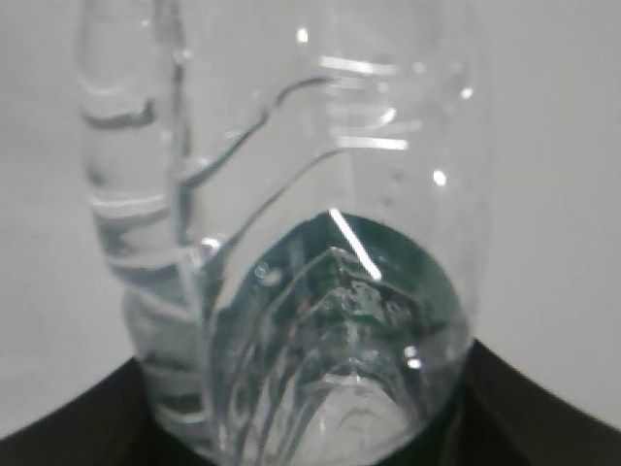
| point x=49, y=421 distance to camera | 2.7 inches |
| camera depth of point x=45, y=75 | 8.2 inches |
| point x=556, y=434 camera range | 2.5 inches |
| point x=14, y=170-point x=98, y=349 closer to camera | Point x=14, y=170 |
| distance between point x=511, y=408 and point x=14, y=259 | 7.8 inches |
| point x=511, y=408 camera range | 2.8 inches |
